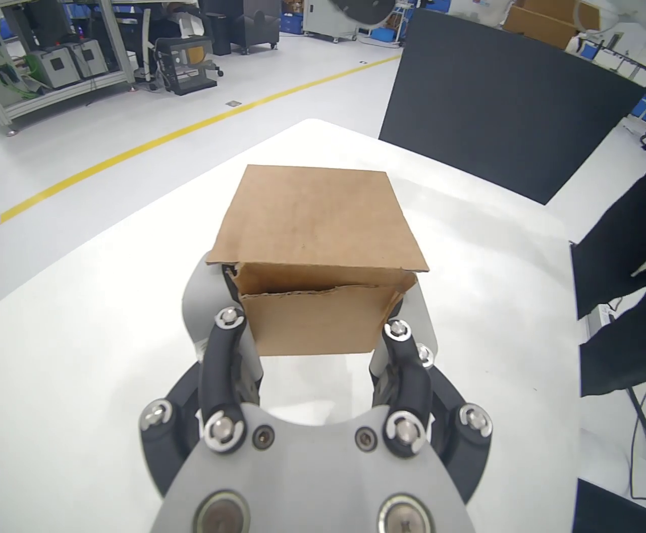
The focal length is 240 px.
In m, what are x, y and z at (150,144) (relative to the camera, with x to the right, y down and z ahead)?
(-1.208, -0.923, 1.704)

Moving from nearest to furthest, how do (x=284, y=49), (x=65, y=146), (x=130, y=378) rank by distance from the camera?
1. (x=130, y=378)
2. (x=65, y=146)
3. (x=284, y=49)

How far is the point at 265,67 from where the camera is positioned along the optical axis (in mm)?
3154

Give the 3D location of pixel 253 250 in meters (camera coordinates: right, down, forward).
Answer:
(-0.024, -0.007, 0.094)

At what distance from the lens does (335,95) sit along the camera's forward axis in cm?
272.0

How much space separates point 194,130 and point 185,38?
3.764ft

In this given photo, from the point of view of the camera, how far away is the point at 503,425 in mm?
212

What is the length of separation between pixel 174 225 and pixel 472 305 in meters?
0.41

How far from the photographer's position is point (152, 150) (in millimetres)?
1652

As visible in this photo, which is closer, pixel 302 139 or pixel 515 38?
pixel 302 139

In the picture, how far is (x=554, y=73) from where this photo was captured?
64.7 centimetres

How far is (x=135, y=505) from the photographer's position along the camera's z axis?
0.16 meters

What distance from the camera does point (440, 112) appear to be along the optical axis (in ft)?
2.92

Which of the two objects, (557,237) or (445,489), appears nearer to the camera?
(445,489)

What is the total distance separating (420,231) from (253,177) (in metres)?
0.31

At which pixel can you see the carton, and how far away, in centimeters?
[313, 221], 10.7 centimeters

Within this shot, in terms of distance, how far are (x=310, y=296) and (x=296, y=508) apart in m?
0.06

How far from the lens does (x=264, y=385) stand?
22.1cm
